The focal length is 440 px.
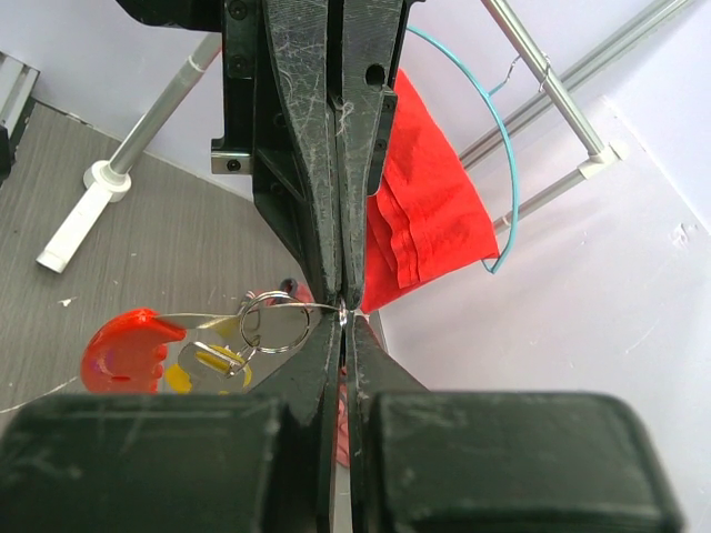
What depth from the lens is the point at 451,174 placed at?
59.0 centimetres

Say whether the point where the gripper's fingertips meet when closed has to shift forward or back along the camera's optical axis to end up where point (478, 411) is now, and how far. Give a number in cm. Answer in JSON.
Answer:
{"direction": "back", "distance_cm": 11.6}

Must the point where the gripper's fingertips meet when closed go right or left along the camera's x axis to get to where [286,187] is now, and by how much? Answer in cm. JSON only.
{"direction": "left", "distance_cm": 2.3}

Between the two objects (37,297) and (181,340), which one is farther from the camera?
(37,297)

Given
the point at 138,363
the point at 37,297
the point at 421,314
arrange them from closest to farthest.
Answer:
the point at 138,363 → the point at 37,297 → the point at 421,314

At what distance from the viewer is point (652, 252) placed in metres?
0.648

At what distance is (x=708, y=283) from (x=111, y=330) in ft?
2.367

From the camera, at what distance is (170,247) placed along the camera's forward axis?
67.6cm

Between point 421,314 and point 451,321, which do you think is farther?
point 421,314

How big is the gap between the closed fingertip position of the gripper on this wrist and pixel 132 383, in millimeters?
86

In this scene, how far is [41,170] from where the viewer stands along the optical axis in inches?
23.29

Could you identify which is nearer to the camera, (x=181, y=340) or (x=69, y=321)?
(x=181, y=340)

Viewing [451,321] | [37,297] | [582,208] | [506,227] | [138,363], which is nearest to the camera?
[138,363]

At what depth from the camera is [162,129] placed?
78.0cm

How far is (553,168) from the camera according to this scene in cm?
80.3

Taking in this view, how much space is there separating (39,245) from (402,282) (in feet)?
1.570

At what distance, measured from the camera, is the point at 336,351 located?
0.107 metres

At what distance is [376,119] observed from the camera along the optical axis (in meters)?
0.152

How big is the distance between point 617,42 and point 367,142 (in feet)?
2.741

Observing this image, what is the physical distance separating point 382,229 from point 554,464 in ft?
2.042

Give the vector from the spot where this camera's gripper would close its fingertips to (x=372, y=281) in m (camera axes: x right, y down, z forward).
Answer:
(0.039, -0.002, 0.546)

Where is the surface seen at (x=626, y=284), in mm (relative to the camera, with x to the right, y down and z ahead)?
(422, 21, 661)

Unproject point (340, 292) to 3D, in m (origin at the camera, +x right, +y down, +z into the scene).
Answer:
(-0.003, 0.007, 0.145)

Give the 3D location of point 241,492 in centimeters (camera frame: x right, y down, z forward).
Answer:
(-0.8, 1.6, 3.1)

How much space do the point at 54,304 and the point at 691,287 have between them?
83.1 centimetres

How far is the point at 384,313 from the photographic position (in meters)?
0.998

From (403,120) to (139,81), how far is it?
0.442 meters
